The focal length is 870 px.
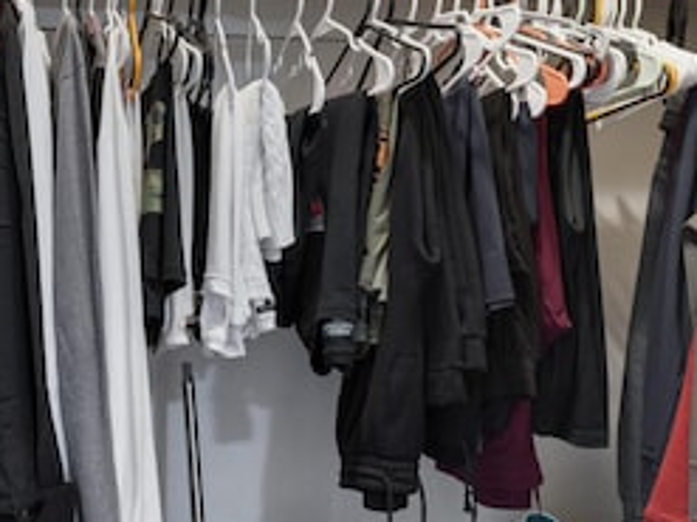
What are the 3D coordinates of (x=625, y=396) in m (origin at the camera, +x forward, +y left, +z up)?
(1.43, -0.40, -0.21)

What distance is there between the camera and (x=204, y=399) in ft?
5.63

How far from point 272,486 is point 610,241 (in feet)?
2.94

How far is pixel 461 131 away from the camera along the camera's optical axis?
1.36 meters

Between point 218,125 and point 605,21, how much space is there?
721mm

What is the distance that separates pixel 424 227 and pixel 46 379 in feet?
1.87

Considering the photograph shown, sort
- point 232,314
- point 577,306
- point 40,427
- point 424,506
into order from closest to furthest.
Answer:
point 40,427 < point 232,314 < point 577,306 < point 424,506

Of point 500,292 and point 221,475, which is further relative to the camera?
point 221,475

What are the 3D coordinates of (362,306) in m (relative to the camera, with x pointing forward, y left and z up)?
(1.29, -0.01, -0.07)

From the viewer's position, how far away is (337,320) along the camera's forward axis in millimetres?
1270

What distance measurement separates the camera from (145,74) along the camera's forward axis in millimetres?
1325

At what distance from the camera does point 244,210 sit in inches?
49.5

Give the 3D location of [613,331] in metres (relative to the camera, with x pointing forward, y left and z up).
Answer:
(2.06, -0.55, -0.16)

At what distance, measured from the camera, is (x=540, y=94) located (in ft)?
4.49

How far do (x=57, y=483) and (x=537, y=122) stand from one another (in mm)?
921

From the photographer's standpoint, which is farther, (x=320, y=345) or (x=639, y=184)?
(x=639, y=184)

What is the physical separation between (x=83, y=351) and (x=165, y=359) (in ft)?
1.97

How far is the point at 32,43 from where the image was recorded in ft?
3.58

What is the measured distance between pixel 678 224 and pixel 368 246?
0.44 m

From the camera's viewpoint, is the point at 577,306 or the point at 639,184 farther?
the point at 639,184

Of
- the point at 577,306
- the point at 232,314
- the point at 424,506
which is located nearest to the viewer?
the point at 232,314

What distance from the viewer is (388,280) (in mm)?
1273

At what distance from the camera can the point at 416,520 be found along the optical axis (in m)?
1.86
